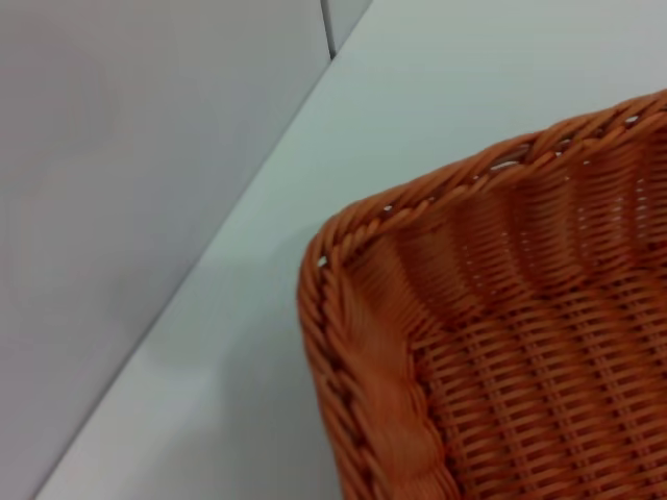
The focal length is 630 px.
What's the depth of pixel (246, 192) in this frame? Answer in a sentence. From the viewpoint of this photo, pixel (246, 192) is 35 centimeters away.
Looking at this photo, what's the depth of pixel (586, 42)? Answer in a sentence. The camera is separated from pixel (586, 42) by 38 centimeters.
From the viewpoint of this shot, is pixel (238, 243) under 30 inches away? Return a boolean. True
